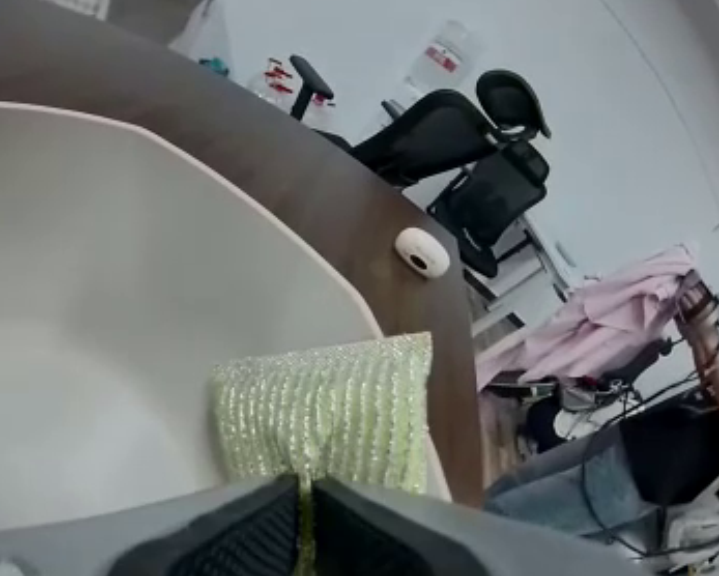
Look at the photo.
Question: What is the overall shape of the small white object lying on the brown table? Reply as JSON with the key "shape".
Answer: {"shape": "oval"}

Question: Depth reading at the point at (199, 434), in centimetres? Answer in a sentence.
Answer: Measured from the camera, the point at (199, 434) is 12.8 centimetres away.

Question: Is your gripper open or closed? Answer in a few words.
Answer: Closed on the green cloth.

Question: I'm checking: the pale green scrub cloth at (326, 425) further than 7 centimetres from the camera?
Answer: Yes

Question: The point at (407, 516) — depth, in centimetres? Answer in a sentence.
Answer: The picture puts the point at (407, 516) at a depth of 6.9 centimetres.

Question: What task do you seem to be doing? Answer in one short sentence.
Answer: I seem to be wiping or scrubbing a large pale basin with a ribbed green cloth.

